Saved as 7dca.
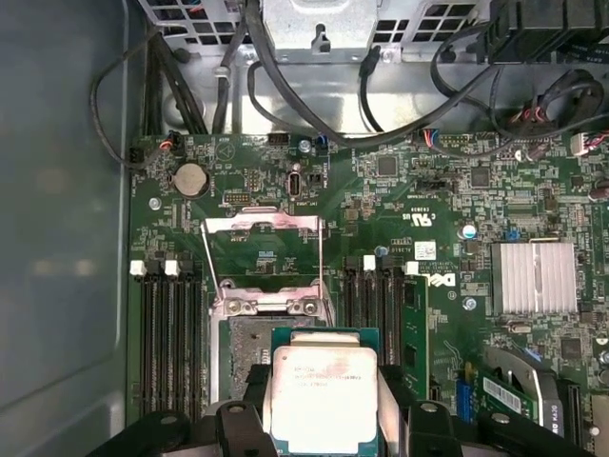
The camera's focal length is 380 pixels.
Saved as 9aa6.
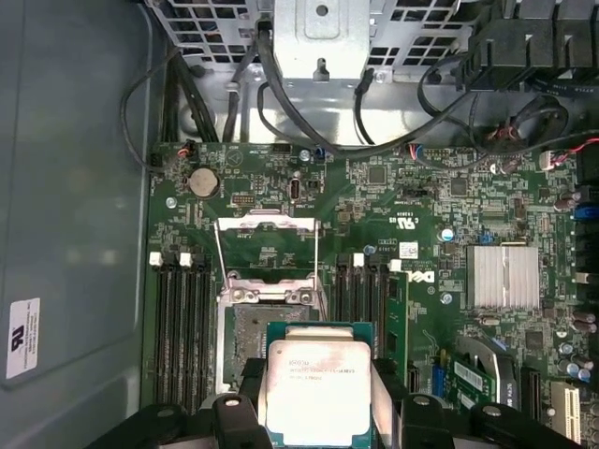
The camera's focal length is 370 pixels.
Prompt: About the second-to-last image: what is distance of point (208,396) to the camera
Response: 229 millimeters

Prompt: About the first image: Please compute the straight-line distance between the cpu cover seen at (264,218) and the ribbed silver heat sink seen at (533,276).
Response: 164 millimeters

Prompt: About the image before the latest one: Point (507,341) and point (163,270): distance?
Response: 213 millimeters

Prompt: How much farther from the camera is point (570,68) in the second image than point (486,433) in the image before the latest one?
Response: 91 millimeters

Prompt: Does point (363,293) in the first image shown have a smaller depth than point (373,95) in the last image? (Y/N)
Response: Y

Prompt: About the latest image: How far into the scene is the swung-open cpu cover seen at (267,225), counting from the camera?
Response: 257 millimeters

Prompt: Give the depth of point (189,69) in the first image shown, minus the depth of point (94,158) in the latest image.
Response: 62 millimeters

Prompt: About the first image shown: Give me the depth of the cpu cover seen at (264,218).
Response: 235 millimeters

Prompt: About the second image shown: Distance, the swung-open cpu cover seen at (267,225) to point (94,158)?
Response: 112 millimeters

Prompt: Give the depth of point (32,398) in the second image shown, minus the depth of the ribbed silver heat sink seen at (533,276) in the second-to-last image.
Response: -63 millimeters

